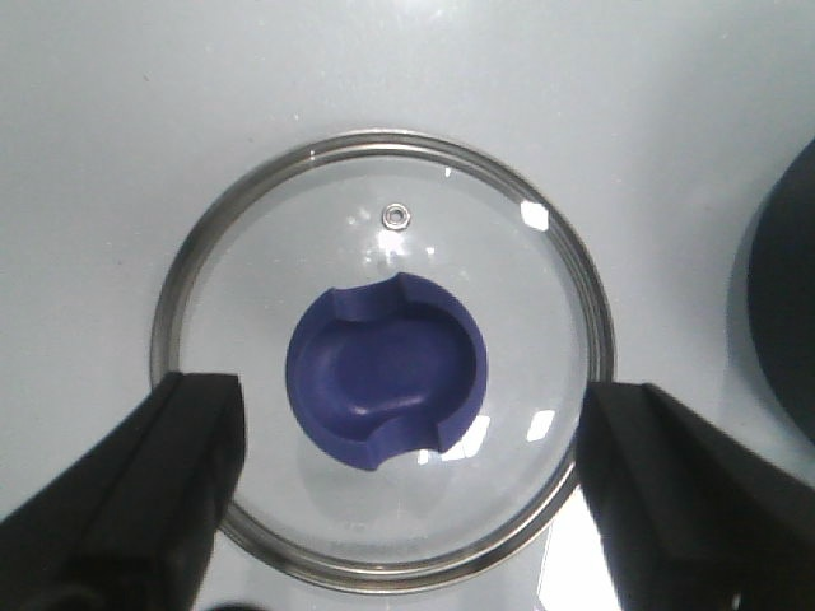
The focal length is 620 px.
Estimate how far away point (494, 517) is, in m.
0.247
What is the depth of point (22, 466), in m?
0.239
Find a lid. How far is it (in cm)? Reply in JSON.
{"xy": [391, 261], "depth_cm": 25.0}
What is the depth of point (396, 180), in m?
0.252
